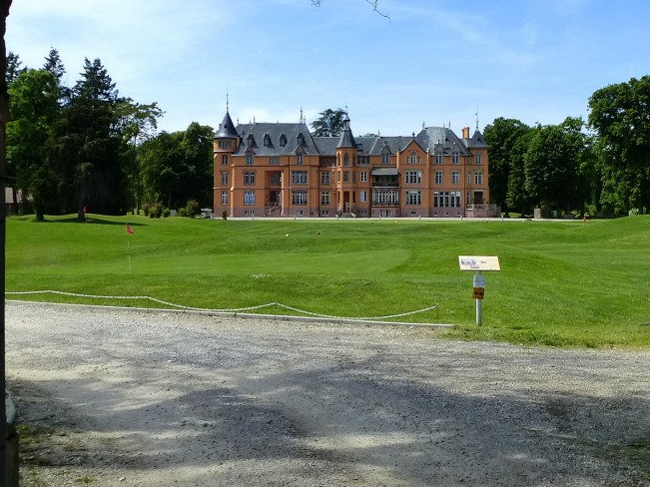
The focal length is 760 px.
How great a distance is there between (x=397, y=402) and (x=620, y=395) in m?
2.67

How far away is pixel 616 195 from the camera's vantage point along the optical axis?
247 ft

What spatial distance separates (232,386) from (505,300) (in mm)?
10685

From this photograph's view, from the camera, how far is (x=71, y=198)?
230 feet

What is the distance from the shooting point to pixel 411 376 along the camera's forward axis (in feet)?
33.5

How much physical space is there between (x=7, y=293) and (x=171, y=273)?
4.77m

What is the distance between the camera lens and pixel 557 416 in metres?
7.95

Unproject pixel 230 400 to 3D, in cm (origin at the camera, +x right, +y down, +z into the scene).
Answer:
(-106, 178, 893)

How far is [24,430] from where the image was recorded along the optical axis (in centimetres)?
786

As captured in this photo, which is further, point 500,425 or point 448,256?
point 448,256

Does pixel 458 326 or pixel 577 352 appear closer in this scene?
pixel 577 352

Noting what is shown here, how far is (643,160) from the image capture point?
7126 cm

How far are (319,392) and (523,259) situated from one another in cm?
1779

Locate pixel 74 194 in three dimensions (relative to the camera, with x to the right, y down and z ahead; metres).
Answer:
(-22.13, -4.51, 69.82)

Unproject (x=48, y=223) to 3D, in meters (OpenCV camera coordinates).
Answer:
(-19.35, -1.54, 55.60)

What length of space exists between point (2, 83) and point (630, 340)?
11.8m

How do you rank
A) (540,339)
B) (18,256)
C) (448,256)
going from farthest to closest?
(18,256), (448,256), (540,339)

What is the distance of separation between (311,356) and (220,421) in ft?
12.8

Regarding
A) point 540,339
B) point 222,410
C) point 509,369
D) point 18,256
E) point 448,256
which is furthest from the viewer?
point 18,256

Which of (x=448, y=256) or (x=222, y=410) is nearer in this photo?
(x=222, y=410)

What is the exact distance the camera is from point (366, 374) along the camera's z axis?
10.3 metres

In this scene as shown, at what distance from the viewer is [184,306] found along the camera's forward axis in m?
18.4

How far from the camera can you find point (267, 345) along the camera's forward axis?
1285cm
